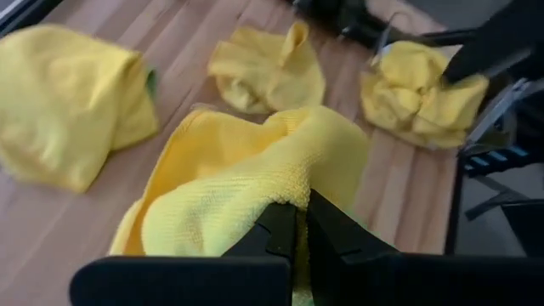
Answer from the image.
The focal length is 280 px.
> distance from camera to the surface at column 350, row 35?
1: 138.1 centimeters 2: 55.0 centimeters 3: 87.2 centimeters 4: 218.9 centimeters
2: 55.0 centimeters
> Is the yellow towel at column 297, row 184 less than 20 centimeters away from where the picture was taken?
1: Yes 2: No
1: Yes
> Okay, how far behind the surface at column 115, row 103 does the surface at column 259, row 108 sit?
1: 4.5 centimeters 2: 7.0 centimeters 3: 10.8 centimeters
3: 10.8 centimeters
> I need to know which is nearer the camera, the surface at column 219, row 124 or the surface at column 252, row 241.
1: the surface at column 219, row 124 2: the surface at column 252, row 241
2: the surface at column 252, row 241
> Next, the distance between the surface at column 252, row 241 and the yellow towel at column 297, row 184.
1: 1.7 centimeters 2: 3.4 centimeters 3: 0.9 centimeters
2: 3.4 centimeters
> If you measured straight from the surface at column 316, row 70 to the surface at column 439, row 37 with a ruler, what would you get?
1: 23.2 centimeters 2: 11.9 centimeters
1: 23.2 centimeters
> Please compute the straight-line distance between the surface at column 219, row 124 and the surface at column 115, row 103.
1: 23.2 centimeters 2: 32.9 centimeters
1: 23.2 centimeters
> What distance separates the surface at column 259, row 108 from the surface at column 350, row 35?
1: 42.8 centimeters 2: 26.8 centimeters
2: 26.8 centimeters
